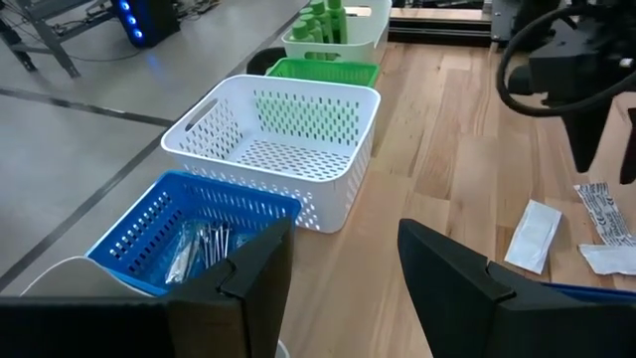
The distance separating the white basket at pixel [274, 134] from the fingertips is 33.8 cm.
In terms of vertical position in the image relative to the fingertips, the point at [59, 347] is further down.
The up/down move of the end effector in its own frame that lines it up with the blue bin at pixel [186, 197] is 7.5 cm down.
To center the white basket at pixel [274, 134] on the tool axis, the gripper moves 7.1 cm left and 3.3 cm down.
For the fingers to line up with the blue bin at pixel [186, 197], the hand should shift 15.0 cm left.
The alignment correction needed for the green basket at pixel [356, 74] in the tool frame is 4.0 cm right and 4.3 cm up.
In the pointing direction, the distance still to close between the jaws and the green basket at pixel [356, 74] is 38.1 cm.
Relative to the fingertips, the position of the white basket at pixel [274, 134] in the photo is higher.
